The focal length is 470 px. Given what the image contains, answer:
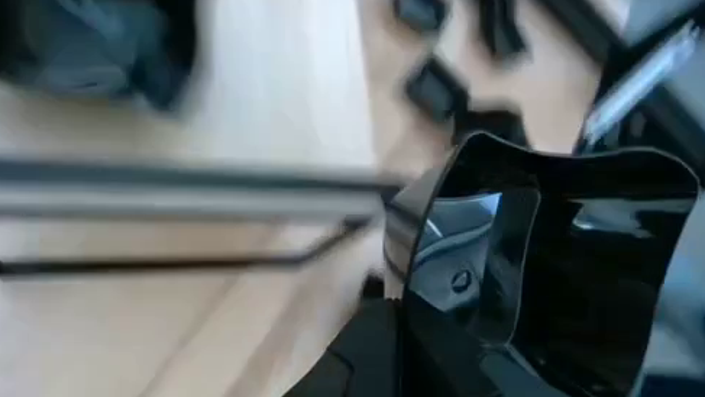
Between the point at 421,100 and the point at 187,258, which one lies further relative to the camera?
the point at 421,100

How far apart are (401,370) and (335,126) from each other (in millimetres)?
377

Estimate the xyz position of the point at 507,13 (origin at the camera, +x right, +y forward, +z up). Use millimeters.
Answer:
(169, 526, 202)

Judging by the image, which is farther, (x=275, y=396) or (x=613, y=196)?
(x=275, y=396)

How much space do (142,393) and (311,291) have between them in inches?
5.77

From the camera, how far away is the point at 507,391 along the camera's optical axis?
0.197ft

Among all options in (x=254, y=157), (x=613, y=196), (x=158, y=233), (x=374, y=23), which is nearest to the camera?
(x=613, y=196)

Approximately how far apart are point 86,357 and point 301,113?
10.32 inches

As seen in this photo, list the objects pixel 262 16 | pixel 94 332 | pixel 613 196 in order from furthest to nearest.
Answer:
1. pixel 262 16
2. pixel 94 332
3. pixel 613 196

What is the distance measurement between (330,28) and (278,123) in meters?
0.131

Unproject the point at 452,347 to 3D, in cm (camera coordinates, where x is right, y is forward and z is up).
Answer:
(1.6, 7.5, -2.4)

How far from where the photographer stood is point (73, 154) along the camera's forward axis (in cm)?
33.3

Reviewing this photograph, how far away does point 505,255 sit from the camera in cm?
15.1

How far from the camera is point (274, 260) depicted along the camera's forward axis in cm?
38.2

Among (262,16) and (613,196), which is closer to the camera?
(613,196)

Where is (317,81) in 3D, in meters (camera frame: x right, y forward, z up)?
(-0.034, 0.456, 0.111)

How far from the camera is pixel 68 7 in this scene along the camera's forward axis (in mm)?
223

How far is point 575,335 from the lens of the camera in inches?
5.62

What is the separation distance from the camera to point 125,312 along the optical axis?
1.047ft

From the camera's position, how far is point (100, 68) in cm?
23.4

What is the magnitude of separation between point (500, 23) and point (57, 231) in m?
0.473

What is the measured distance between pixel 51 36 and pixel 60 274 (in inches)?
6.43

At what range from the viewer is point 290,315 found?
1.232ft
